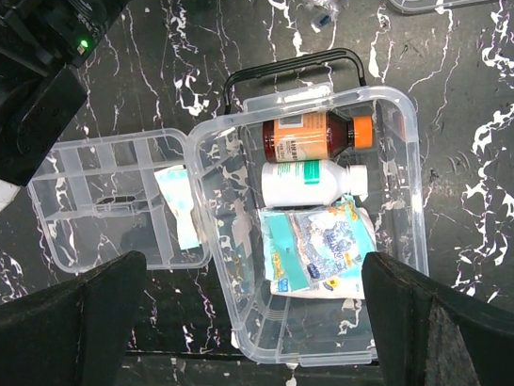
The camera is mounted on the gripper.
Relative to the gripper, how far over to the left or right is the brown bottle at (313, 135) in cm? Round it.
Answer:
5 centimetres right
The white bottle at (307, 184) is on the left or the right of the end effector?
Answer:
right
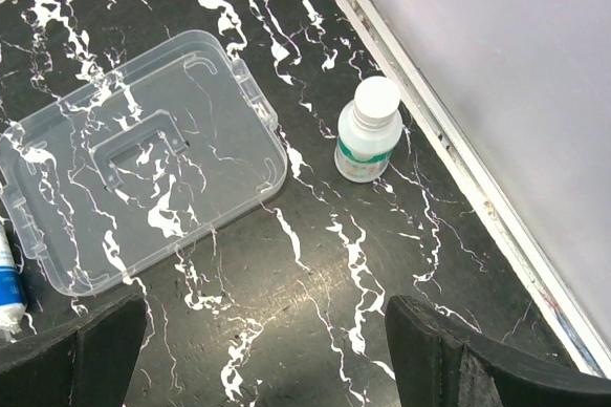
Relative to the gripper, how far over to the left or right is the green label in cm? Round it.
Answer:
9 centimetres right
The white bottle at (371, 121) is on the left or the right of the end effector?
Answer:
right
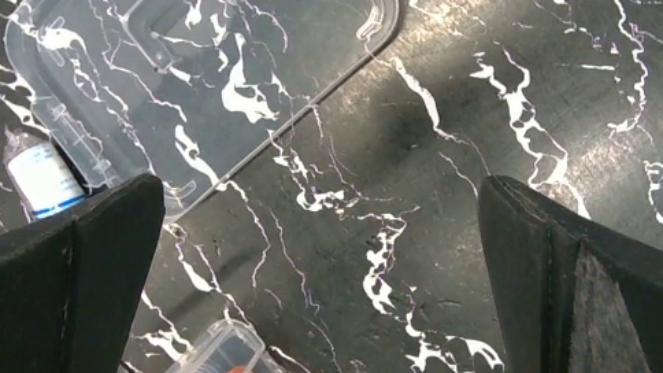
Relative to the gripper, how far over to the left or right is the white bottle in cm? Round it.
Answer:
19 centimetres left
